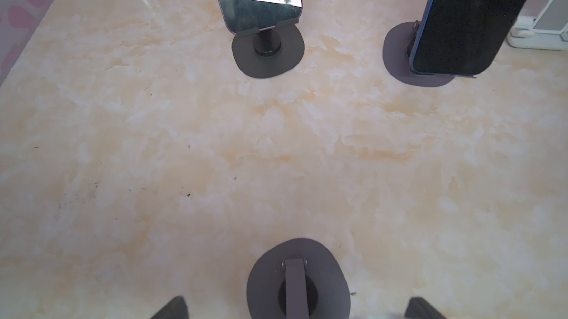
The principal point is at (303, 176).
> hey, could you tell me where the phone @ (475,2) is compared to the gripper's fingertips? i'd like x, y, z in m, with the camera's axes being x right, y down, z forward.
(0.139, -0.177, 0.083)
